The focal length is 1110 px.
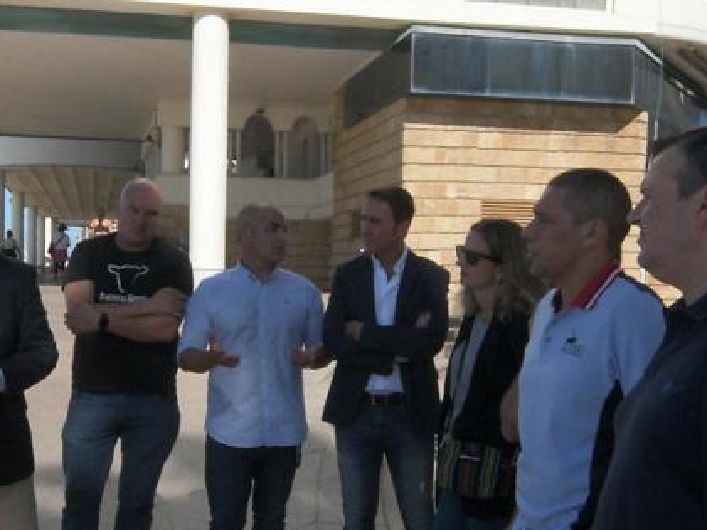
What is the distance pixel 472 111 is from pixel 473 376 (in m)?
17.7

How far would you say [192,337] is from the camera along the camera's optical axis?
5.03 m

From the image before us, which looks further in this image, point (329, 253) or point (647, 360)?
point (329, 253)

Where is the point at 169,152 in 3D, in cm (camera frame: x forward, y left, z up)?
(3003, 509, 312)

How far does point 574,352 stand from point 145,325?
2.26m

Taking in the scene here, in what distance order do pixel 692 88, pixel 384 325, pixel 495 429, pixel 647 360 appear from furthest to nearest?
pixel 692 88
pixel 384 325
pixel 495 429
pixel 647 360

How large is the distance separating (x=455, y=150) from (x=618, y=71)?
3508 mm

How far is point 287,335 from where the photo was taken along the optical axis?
504 centimetres

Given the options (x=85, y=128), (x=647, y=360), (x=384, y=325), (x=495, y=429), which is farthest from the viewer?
(x=85, y=128)

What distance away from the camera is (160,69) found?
2530cm

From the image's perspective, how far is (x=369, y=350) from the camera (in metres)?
4.76

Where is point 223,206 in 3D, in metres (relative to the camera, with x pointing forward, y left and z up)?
(20.84, 2.49, 1.13)

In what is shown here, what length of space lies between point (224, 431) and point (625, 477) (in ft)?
9.20

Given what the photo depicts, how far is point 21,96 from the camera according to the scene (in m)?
30.0

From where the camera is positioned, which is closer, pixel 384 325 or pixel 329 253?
pixel 384 325

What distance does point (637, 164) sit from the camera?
870 inches

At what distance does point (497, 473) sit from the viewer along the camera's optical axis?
4.03 m

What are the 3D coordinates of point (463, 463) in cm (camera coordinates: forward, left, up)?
(410, -39, -71)

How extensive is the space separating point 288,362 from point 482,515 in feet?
4.17

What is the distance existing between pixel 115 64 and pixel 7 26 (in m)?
4.31

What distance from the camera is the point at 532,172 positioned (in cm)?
2189

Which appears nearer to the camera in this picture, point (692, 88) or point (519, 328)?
point (519, 328)

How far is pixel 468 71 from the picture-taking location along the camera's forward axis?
20.9 meters
